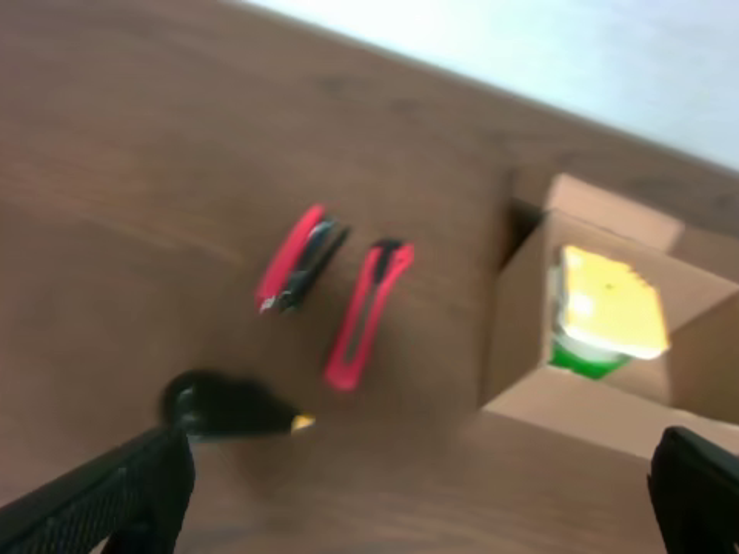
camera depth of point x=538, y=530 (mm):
348
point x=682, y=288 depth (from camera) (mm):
409
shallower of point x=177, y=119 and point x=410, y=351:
point x=410, y=351
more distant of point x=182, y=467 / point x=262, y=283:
point x=262, y=283
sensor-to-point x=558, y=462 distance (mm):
379
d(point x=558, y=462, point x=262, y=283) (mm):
268
